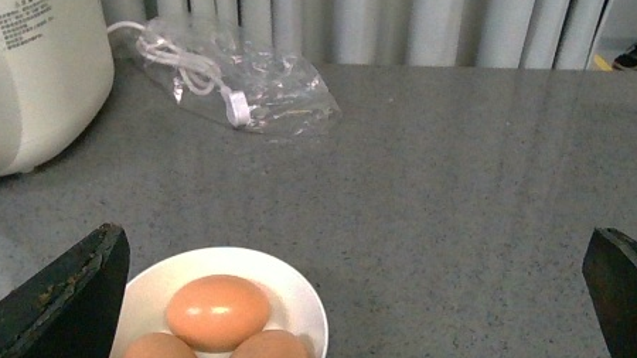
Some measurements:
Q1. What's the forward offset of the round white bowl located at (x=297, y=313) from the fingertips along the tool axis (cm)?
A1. about 14 centimetres

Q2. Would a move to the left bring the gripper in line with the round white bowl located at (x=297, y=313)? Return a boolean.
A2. true

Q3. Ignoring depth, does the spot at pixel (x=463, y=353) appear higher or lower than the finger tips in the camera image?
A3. lower

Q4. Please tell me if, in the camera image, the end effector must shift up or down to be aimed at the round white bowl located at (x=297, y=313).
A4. down

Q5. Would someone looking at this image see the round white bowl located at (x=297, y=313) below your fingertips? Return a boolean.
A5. true

